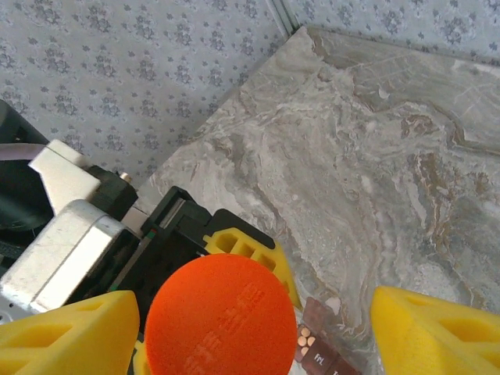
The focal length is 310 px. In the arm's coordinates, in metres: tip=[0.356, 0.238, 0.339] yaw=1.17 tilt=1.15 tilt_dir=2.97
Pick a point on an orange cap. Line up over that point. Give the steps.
Orange cap: at (221, 312)
Going straight down, the gripper lands at: (261, 307)
Gap right in the picture ≈ -0.012 m
Gap up in the picture ≈ -0.002 m
Picture right, in the arm's axes = (cos(yaw), sin(yaw)) = (cos(1.17), sin(1.17)) = (0.390, 0.921)
Picture up, in the arm's axes = (-sin(yaw), cos(yaw)) = (-0.921, 0.390)
Move = gap right × picture right + gap up × picture up = -0.012 × (0.390, 0.921) + (-0.002) × (-0.921, 0.390) = (-0.003, -0.012) m
Goal = tip + move = (0.356, 0.238) + (-0.003, -0.012) = (0.353, 0.226) m
Length of the move = √((-0.003)² + (-0.012)²) = 0.012 m
Lined up to begin with (within 0.02 m)? 0.012 < 0.02, so yes
